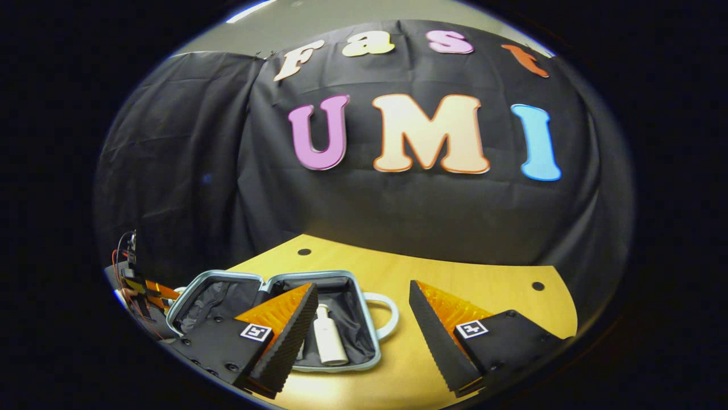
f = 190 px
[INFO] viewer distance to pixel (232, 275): 38.4 cm
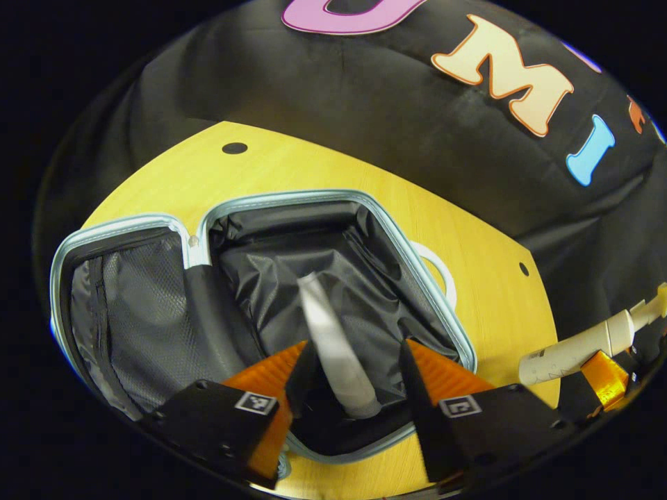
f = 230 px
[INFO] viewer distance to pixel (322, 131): 45.5 cm
